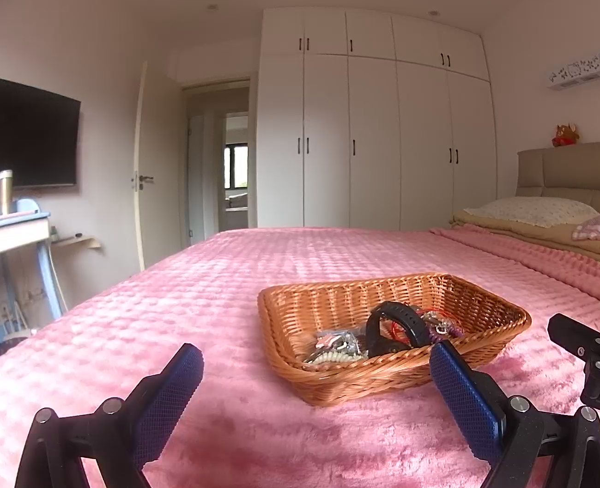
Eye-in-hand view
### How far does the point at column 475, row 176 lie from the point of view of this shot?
About 208.1 centimeters

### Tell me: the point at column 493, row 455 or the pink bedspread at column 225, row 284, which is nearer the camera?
The point at column 493, row 455

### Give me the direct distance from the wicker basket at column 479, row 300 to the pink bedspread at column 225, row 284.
About 45.4 centimeters

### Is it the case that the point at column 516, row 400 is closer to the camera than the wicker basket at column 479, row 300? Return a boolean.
True

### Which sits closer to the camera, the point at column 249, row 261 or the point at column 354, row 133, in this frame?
The point at column 249, row 261

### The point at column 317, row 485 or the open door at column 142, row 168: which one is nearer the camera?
The point at column 317, row 485

